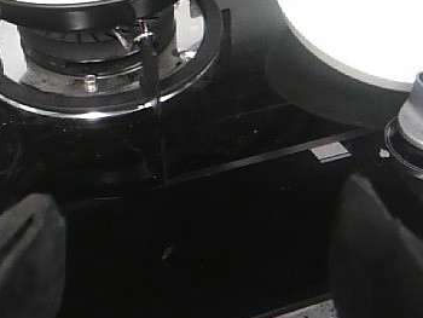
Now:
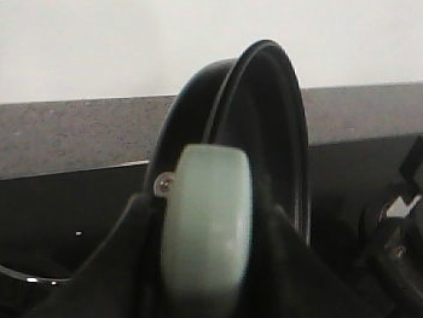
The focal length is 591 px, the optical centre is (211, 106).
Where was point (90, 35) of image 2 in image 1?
out of view
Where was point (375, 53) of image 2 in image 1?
out of view
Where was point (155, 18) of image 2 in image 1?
out of view
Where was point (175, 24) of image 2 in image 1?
out of view
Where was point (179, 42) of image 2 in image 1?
out of view
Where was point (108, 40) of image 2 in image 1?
out of view
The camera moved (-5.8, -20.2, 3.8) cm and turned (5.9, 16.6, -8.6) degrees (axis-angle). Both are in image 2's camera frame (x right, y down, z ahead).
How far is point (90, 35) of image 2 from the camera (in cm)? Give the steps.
Match in image 1: out of view, so can't triangulate
Depth ≈ 56.0 cm
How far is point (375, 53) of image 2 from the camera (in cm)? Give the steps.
Match in image 1: out of view, so can't triangulate
Depth ≈ 76.9 cm
